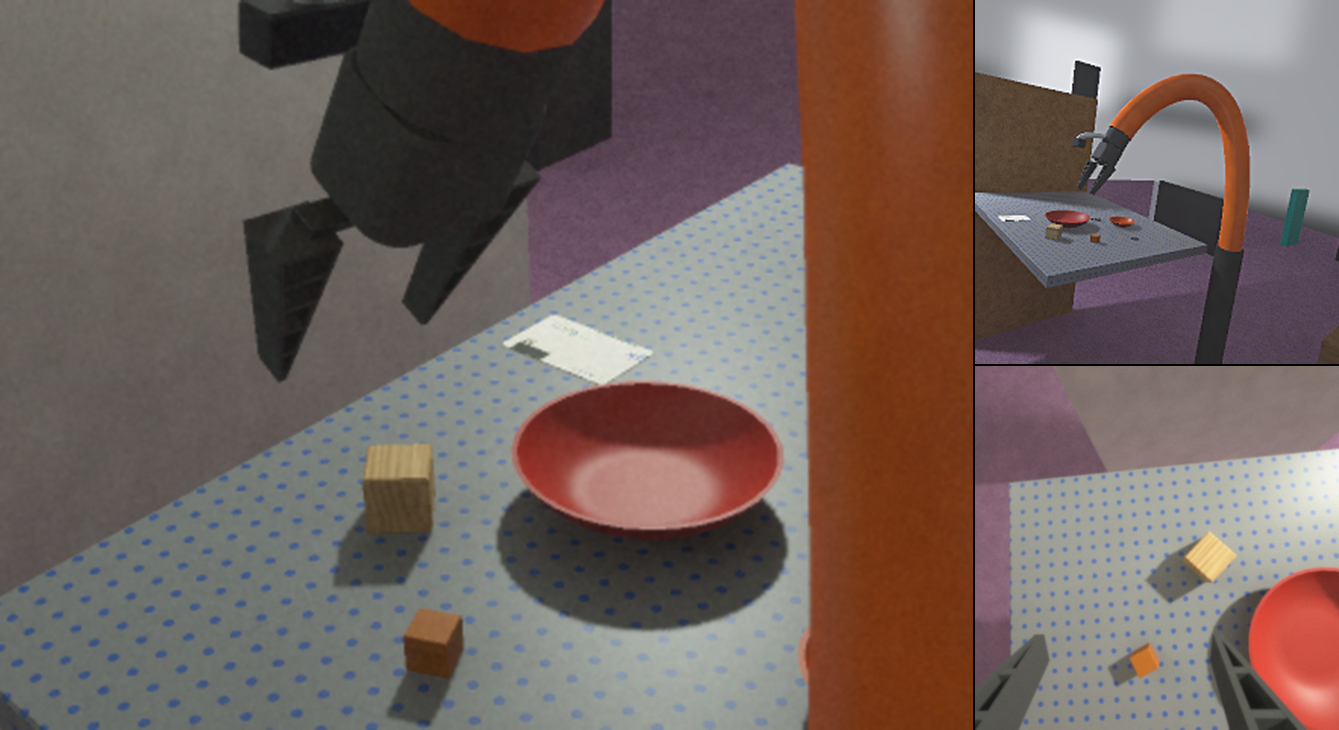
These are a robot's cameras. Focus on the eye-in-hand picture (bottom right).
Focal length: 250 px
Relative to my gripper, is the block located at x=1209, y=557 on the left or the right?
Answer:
The answer is right.
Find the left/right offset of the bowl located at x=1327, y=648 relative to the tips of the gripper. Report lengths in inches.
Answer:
Something like 7.3 inches to the right.
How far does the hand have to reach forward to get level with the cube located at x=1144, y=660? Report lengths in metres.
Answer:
Approximately 0.093 metres.
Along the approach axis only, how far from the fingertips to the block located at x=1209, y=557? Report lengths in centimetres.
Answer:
Roughly 12.4 centimetres.
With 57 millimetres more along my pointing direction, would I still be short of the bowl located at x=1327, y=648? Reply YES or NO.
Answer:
YES
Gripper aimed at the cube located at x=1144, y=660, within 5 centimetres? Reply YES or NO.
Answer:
NO
